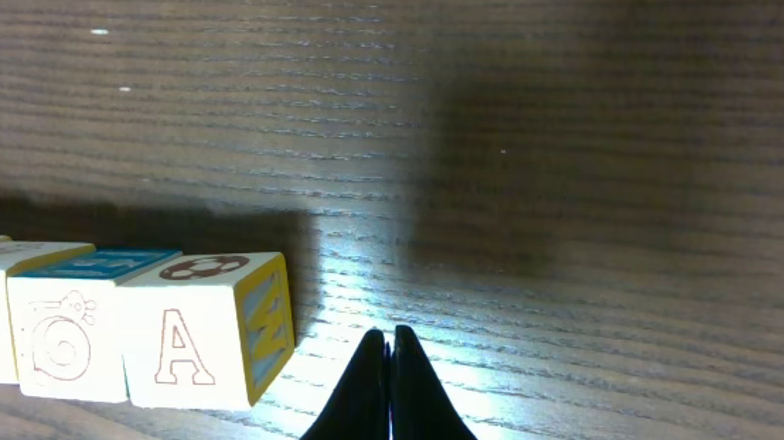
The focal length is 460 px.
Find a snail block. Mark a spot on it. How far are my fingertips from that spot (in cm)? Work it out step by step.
Where the fingertips would meet: at (379, 367), depth ~ 9.5 cm
Snail block: at (60, 293), depth ~ 10.6 cm
Forward = object depth - fingertip depth = 10.6 - 9.5 = 1.1 cm
Right of the fingertips ~ -7.5 cm
Down from the fingertips ~ -1.3 cm
Total distance = sqrt(forward**2 + right**2 + down**2) = sqrt(1.1**2 + (-7.5)**2 + (-1.3)**2) = 7.7 cm
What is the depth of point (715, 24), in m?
0.10
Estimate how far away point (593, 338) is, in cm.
11.5
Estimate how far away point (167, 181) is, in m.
0.13
